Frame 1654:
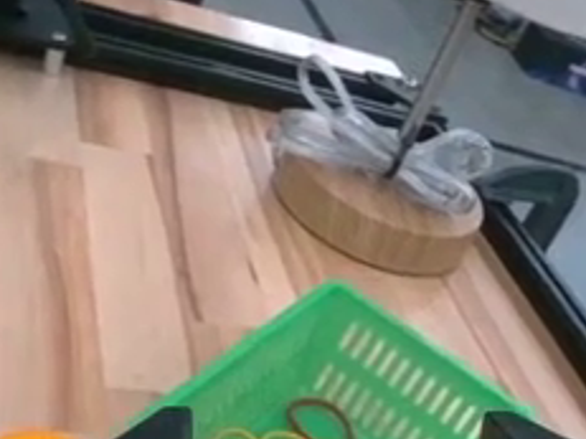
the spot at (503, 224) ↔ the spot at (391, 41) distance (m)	3.256
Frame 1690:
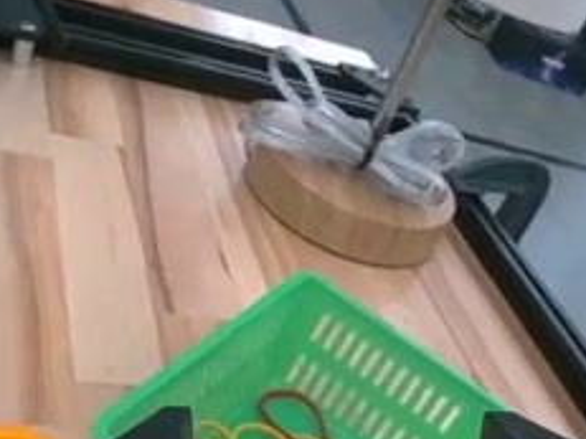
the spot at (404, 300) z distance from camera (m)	0.498
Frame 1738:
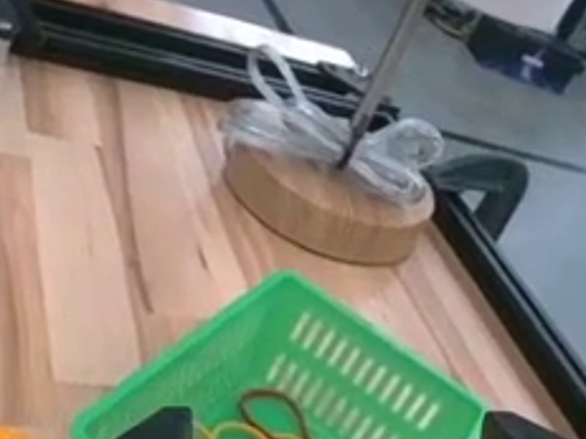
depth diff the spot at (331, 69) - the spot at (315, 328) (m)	0.352
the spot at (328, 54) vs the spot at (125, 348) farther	spot at (328, 54)
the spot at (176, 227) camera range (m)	0.475
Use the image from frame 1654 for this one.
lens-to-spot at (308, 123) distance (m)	0.519
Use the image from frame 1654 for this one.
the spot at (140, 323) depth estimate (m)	0.390
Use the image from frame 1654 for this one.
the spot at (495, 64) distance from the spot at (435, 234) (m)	3.815
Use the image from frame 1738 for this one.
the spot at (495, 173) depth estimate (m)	0.641
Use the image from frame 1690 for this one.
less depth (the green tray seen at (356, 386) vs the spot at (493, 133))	green tray seen at (356, 386)
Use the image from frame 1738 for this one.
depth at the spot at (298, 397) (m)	0.379
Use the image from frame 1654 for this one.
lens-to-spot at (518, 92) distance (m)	3.895
